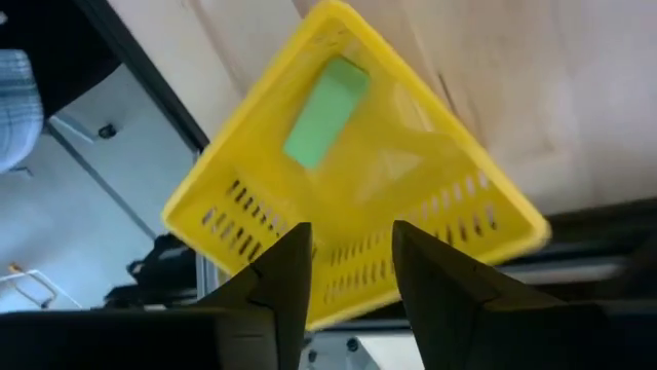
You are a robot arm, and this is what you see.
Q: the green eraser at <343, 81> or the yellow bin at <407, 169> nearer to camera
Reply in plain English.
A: When the green eraser at <343, 81> and the yellow bin at <407, 169> are compared by distance to the camera, the closer is the green eraser.
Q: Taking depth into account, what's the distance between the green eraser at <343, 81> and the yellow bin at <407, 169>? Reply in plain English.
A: The straight-line distance between the green eraser at <343, 81> and the yellow bin at <407, 169> is 5.9cm.
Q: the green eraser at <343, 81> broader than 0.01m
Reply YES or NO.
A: YES
